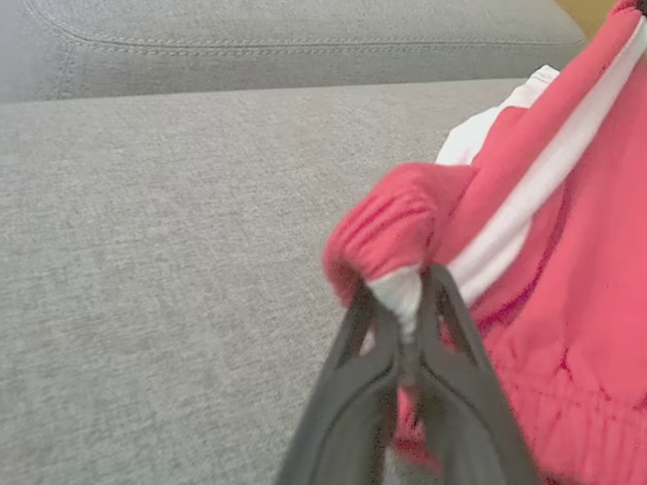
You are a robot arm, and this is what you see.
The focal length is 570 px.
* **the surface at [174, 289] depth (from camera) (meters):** 0.174
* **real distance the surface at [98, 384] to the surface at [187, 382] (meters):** 0.021
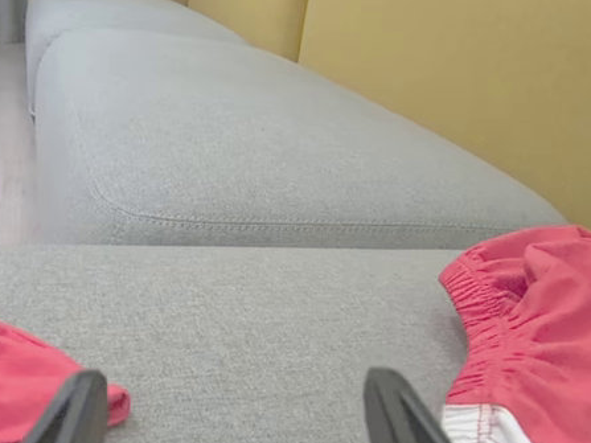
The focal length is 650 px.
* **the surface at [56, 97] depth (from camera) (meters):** 0.985
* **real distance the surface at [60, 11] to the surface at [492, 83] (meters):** 1.313
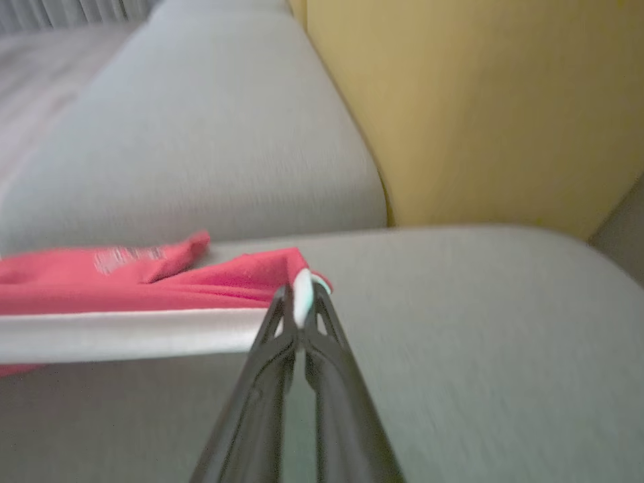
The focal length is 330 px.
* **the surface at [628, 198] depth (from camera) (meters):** 0.475
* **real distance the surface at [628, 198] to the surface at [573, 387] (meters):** 0.386
